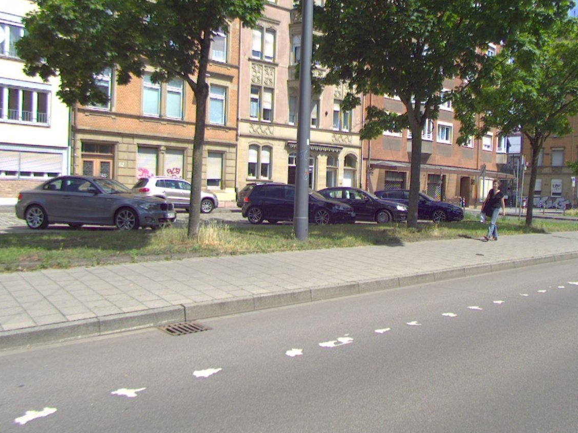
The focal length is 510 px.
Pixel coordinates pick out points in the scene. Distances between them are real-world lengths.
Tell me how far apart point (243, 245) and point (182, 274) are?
2893 mm

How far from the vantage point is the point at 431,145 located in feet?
131

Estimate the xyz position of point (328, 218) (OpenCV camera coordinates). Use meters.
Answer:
(1.37, 0.05, 17.35)

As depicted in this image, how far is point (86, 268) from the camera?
803 centimetres

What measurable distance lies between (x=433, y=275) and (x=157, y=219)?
7041 millimetres

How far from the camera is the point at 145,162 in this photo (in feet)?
89.3

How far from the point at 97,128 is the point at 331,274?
65.7 ft

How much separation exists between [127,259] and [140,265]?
1.45ft

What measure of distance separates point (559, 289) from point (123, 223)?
9.73 m

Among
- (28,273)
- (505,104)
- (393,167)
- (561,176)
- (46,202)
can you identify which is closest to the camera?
(28,273)

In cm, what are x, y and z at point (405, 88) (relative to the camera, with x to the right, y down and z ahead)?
(324, -342, 1394)

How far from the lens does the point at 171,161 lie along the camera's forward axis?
92.1 ft

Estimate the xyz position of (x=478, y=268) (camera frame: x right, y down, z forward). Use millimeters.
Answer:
(3841, 1001, 10232)

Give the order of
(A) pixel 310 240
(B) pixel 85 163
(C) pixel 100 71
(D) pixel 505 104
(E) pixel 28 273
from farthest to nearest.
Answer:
(B) pixel 85 163, (D) pixel 505 104, (A) pixel 310 240, (C) pixel 100 71, (E) pixel 28 273

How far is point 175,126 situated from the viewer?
2787cm

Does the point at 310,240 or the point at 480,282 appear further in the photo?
the point at 310,240

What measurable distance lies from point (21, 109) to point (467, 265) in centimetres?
2577

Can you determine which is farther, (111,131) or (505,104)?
(111,131)

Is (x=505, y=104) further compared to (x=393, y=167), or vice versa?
(x=393, y=167)

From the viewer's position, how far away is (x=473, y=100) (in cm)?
1616

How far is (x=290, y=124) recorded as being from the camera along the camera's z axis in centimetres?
3250

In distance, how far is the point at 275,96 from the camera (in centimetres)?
3177

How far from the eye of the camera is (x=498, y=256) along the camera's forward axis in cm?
1130
